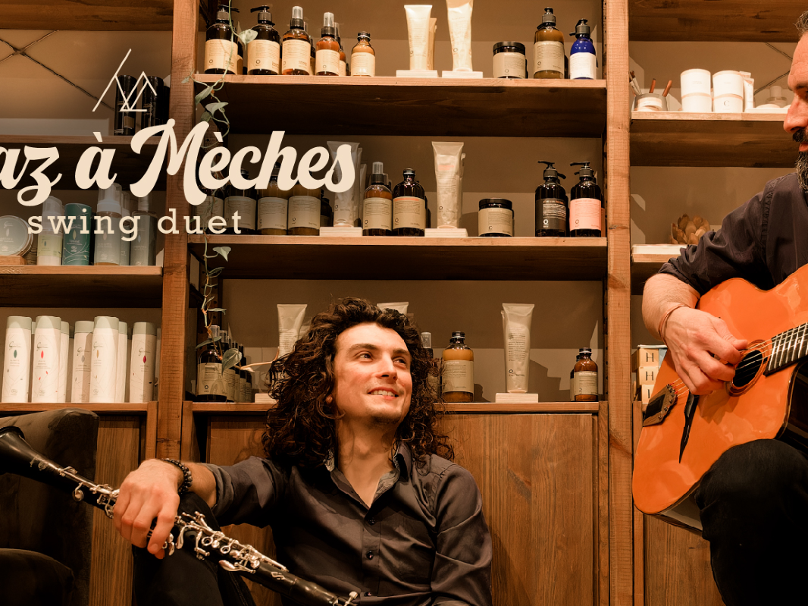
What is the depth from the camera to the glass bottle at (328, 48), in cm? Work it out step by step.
Opposite edges: (330, 12), (330, 75)
Real size parallel to the image plane ≈ 15.9 cm
Size in pixels = 75 - 12 = 63 px
Focal length ≈ 1190 px
Distance = focal length × real size / size in pixels = 1190 × 15.9 / 63 = 300.3 cm
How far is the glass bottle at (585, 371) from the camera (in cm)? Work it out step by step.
Opposite edges: (583, 347), (585, 401)
Real size parallel to the image plane ≈ 13.5 cm
Size in pixels = √((585 - 583)² + (401 - 347)²) = 54 px
Distance = focal length × real size / size in pixels = 1190 × 13.5 / 54 = 297.5 cm
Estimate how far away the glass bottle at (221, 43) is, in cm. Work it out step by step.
Opposite edges: (223, 4), (217, 74)
Real size parallel to the image plane ≈ 17.3 cm
Size in pixels = √((223 - 217)² + (74 - 4)²) = 70 px
Distance = focal length × real size / size in pixels = 1190 × 17.3 / 70 = 294.1 cm
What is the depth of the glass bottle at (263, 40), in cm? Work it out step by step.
Opposite edges: (264, 5), (262, 75)
Real size parallel to the image plane ≈ 17.3 cm
Size in pixels = √((264 - 262)² + (75 - 5)²) = 70 px
Distance = focal length × real size / size in pixels = 1190 × 17.3 / 70 = 294.1 cm
